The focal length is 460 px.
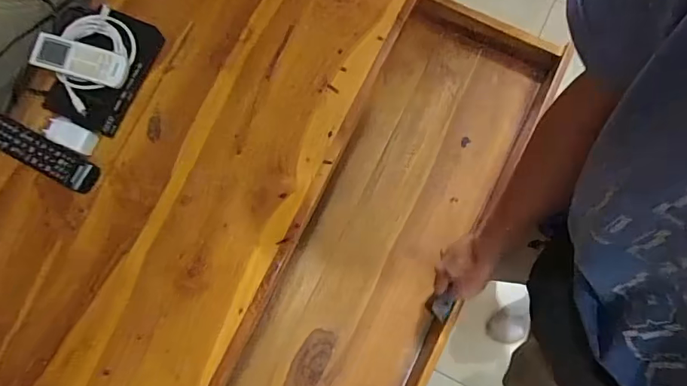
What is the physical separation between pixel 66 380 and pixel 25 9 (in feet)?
1.730

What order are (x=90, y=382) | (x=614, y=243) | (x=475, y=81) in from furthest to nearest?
(x=475, y=81) > (x=90, y=382) > (x=614, y=243)

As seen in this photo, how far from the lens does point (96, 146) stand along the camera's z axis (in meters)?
0.655

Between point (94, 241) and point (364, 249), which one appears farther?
point (364, 249)

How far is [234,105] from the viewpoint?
2.191ft

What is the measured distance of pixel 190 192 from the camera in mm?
645

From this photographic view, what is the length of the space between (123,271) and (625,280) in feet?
1.910

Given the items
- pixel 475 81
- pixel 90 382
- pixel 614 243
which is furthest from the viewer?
pixel 475 81

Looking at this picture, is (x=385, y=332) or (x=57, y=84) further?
(x=385, y=332)

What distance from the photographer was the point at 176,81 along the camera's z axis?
26.56 inches

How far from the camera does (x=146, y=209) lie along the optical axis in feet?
2.102

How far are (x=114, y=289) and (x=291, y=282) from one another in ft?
0.822

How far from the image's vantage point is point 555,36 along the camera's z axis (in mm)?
1547

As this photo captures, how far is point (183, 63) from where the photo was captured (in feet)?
2.237

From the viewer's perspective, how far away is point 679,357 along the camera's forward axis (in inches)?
12.93

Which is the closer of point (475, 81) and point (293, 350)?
point (293, 350)

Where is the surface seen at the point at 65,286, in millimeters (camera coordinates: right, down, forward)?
(-373, 126, 619)

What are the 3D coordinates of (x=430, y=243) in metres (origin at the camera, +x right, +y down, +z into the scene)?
(0.144, 0.083, 0.763)

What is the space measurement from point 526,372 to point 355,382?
11.77 inches

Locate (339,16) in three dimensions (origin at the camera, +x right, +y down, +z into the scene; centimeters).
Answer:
(-0.6, -26.8, 70.0)

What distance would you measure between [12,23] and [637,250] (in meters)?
0.821

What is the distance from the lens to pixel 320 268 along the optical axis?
732 mm

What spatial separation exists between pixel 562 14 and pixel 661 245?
1.494m
